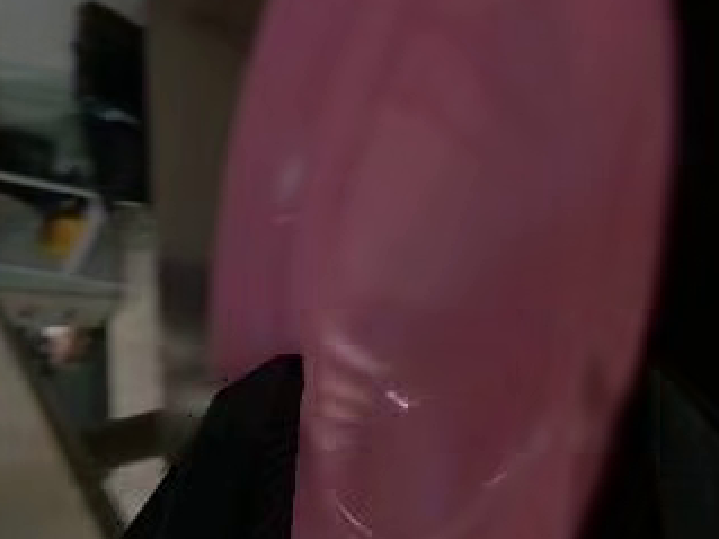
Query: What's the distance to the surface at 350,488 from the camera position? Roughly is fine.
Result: 0.20 meters
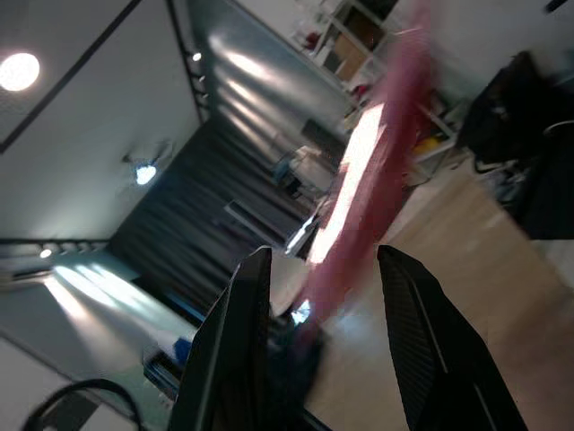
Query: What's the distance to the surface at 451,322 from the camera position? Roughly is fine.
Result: 0.07 meters
